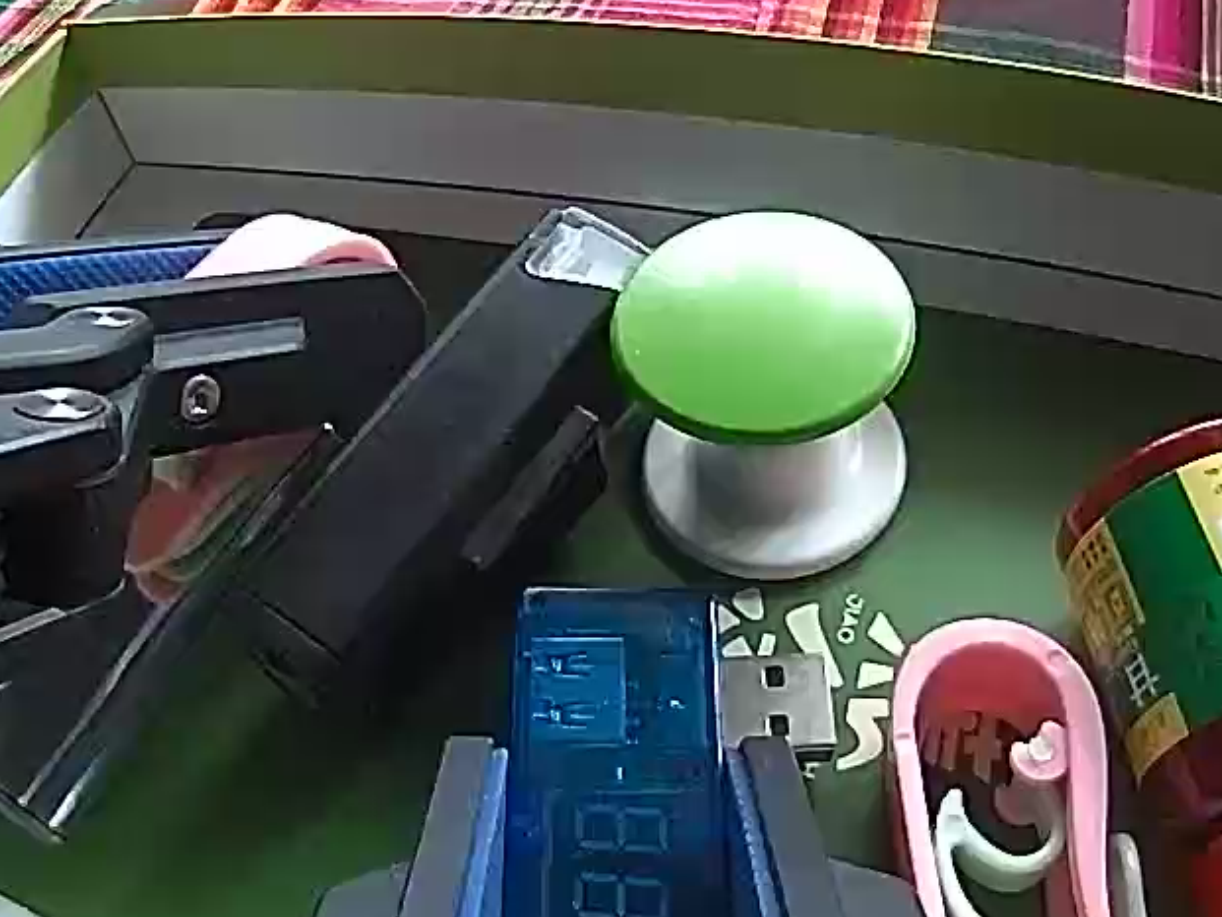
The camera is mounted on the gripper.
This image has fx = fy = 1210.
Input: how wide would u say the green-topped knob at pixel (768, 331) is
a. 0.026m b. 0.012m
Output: a
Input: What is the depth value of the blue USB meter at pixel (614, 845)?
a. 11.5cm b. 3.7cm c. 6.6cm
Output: a
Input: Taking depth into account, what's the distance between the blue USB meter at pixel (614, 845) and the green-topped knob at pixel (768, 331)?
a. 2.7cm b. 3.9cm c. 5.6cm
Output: c
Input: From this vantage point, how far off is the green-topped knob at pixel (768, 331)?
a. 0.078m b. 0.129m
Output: b
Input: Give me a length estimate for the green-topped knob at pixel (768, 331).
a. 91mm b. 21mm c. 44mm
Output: c
